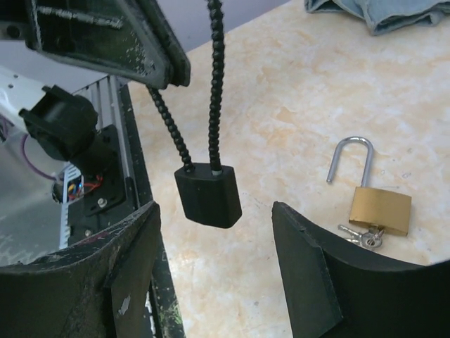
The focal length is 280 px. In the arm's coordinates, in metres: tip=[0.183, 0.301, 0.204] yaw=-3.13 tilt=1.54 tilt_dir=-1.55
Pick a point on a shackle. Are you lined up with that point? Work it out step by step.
Shackle: at (354, 139)
Where the gripper would land if it went straight down: (218, 208)
Error right in the picture ~ 0.136 m
Error up in the picture ~ 0.186 m
Picture right, in the arm's axes = (cos(yaw), sin(yaw)) = (cos(-3.13), sin(-3.13)) = (-1.000, -0.012)
Picture up, in the arm's axes = (-sin(yaw), cos(yaw)) = (0.012, -1.000)
Move = error right * picture right + error up * picture up = 0.136 * (-1.000, -0.012) + 0.186 * (0.012, -1.000) = (-0.134, -0.188) m
Target = tip + move = (0.183, 0.301) + (-0.134, -0.188) = (0.049, 0.113) m
Length of the move = sqrt((-0.134)**2 + (-0.188)**2) = 0.231 m
Lined up (within 0.02 m)? 0.231 >= 0.02, so no
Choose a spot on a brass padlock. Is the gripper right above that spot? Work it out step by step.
Brass padlock: at (378, 208)
Where the gripper would land if it went straight down: (218, 208)
Error right in the picture ~ 0.131 m
Error up in the picture ~ 0.076 m
Picture right, in the arm's axes = (cos(yaw), sin(yaw)) = (cos(-3.13), sin(-3.13)) = (-1.000, -0.012)
Picture up, in the arm's axes = (-sin(yaw), cos(yaw)) = (0.012, -1.000)
Move = error right * picture right + error up * picture up = 0.131 * (-1.000, -0.012) + 0.076 * (0.012, -1.000) = (-0.130, -0.078) m
Target = tip + move = (0.183, 0.301) + (-0.130, -0.078) = (0.053, 0.223) m
Length of the move = sqrt((-0.130)**2 + (-0.078)**2) = 0.152 m
Lined up (within 0.02 m)? 0.152 >= 0.02, so no
